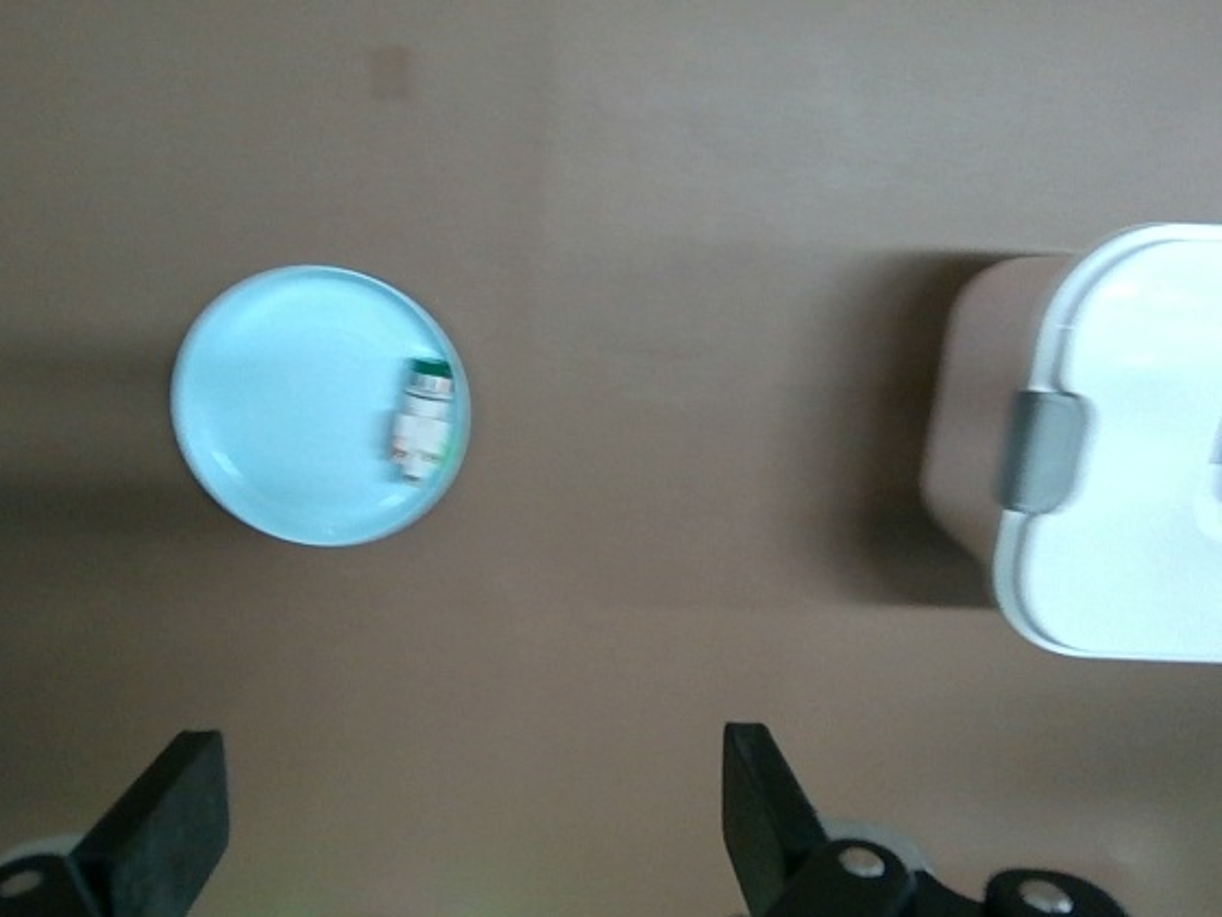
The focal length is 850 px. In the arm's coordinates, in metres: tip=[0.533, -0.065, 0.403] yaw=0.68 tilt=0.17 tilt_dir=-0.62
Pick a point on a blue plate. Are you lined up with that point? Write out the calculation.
Blue plate: at (290, 375)
Where the gripper would land: (488, 369)
Error right in the image ~ -0.130 m
Error up in the image ~ 0.000 m
Image right, in the arm's axes = (cos(yaw), sin(yaw)) = (cos(0.68), sin(0.68)) = (0.778, 0.629)
Image up, in the arm's axes = (-sin(yaw), cos(yaw)) = (-0.629, 0.778)
Move = error right * image right + error up * image up = -0.130 * (0.778, 0.629) + 0.000 * (-0.629, 0.778) = (-0.101, -0.082) m
Goal = tip + move = (0.533, -0.065) + (-0.101, -0.082) = (0.432, -0.147) m
Distance to move = sqrt((-0.101)**2 + (-0.082)**2) = 0.130 m
Lined up (within 0.02 m)? 0.130 >= 0.02, so no
